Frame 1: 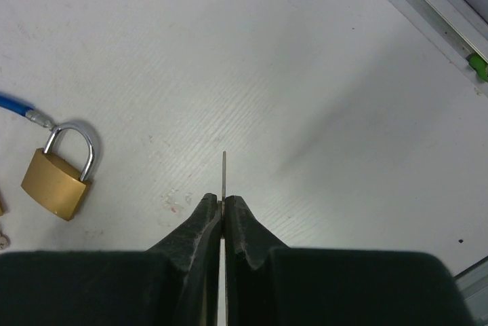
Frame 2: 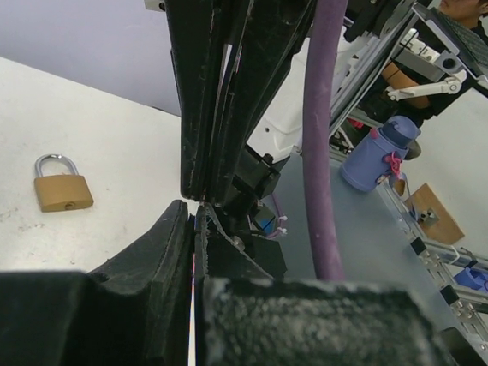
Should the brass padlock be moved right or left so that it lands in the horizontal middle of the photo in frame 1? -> Right
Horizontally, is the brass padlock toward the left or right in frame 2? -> Left
